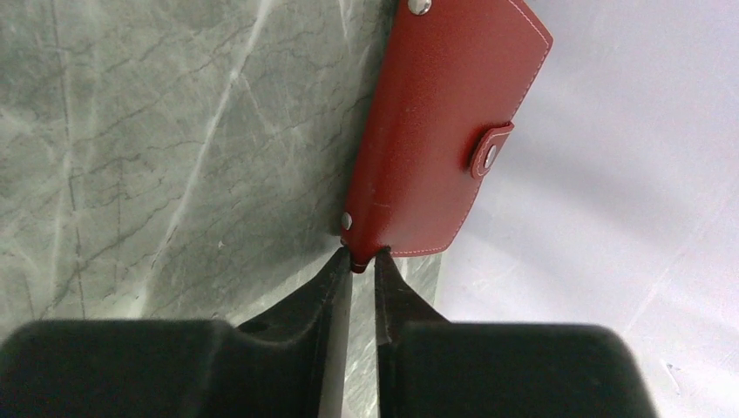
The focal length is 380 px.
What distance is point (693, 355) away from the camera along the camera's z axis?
213 millimetres

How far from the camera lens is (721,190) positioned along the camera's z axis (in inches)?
6.85

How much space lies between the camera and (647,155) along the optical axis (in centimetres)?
19.0

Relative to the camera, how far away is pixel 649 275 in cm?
21.3

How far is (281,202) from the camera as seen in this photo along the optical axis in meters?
0.123

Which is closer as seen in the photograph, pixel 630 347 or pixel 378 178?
pixel 378 178

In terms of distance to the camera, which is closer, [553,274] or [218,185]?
[218,185]

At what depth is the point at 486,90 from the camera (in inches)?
5.55

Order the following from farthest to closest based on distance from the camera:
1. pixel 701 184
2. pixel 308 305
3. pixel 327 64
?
pixel 701 184
pixel 327 64
pixel 308 305

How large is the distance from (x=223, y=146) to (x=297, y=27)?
37 millimetres

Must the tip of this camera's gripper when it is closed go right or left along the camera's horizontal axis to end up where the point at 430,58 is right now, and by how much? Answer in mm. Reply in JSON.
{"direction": "right", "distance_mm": 23}

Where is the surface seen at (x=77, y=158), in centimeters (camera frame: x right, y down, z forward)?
(-6.1, -1.0, 7.7)

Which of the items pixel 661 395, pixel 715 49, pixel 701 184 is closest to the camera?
pixel 715 49

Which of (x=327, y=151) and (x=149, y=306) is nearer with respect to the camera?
(x=149, y=306)

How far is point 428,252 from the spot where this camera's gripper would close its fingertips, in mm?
39

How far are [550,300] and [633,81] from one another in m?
0.154

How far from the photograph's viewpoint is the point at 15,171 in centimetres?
7.1

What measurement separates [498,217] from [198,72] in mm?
228

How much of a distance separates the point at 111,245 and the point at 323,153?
0.065m

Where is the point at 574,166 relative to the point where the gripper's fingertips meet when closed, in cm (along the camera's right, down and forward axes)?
(12.1, -4.2, 6.9)

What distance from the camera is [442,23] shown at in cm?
11.3

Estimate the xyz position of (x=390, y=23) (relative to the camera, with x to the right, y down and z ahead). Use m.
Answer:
(0.005, -0.061, 0.124)

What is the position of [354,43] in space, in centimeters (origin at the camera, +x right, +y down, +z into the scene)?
(-0.7, -5.1, 11.6)

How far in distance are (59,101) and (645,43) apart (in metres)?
0.218

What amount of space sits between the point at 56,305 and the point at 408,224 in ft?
0.357

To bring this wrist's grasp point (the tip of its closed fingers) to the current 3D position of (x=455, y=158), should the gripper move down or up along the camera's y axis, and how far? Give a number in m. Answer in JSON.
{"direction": "up", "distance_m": 0.038}

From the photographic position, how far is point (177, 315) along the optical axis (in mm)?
113
